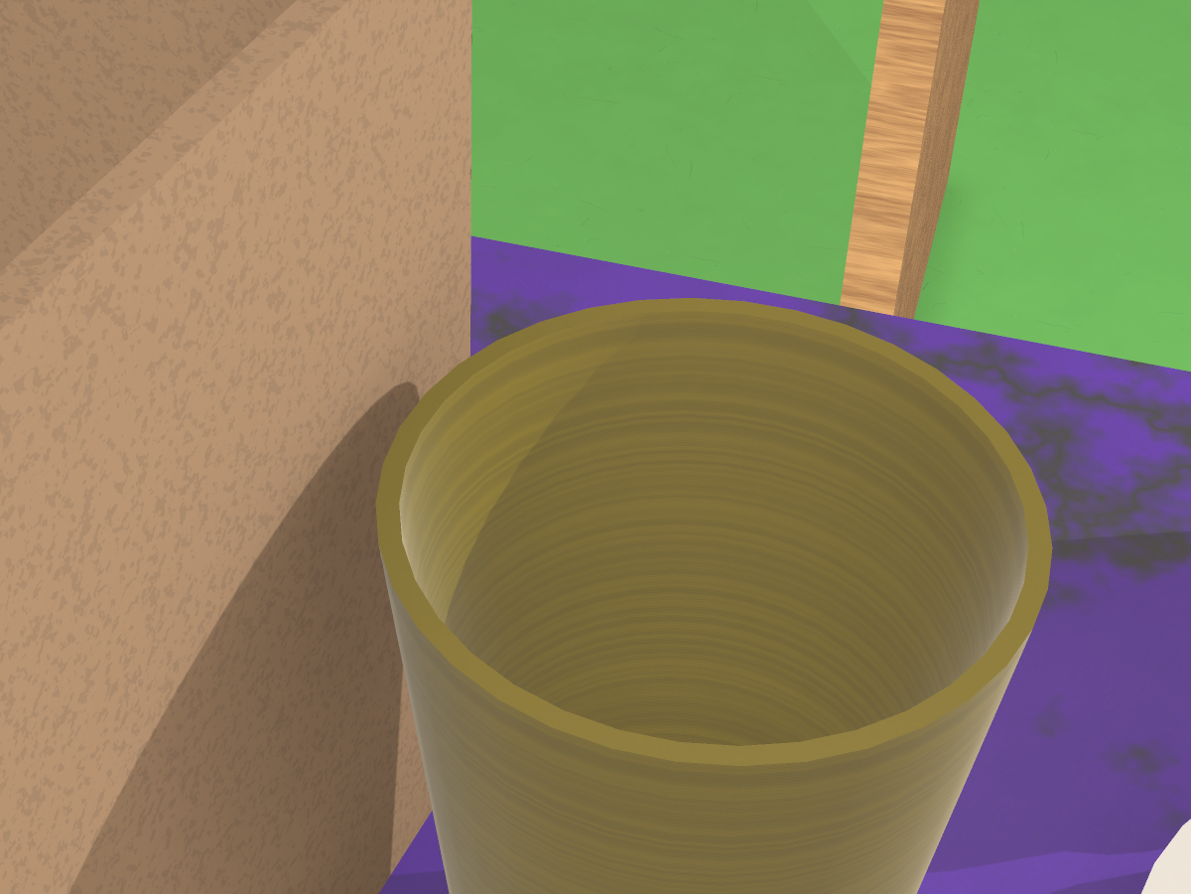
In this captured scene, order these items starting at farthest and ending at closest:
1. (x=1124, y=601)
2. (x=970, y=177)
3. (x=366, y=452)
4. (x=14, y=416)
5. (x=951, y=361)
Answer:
(x=970, y=177) > (x=951, y=361) > (x=1124, y=601) > (x=366, y=452) > (x=14, y=416)

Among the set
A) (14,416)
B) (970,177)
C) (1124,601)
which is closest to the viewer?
(14,416)

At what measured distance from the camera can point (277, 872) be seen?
1.065 ft

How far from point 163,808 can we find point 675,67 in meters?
2.095

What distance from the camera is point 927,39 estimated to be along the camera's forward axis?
1425mm

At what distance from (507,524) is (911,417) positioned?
0.198 feet

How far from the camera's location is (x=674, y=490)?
33.3cm

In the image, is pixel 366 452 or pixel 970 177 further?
pixel 970 177

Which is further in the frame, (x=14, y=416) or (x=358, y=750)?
(x=358, y=750)

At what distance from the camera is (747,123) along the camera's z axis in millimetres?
2248

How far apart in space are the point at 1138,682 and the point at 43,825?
0.763 ft

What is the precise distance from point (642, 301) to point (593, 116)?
1.956 metres

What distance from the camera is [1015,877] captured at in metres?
0.380

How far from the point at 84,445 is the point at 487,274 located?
0.891 feet

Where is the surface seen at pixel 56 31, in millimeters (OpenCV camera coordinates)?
(-79, -60, 322)

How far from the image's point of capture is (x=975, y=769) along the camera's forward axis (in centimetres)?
39.8

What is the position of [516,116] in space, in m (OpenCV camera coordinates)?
(-0.080, -0.335, 2.241)

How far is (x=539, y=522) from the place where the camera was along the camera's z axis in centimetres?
32.7

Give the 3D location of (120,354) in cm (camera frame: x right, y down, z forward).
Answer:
(-5.1, -1.0, 23.5)

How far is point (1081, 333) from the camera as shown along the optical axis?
201.3cm

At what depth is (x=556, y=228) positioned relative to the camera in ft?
6.890

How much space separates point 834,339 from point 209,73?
3.79 inches

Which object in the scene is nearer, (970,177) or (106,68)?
(106,68)
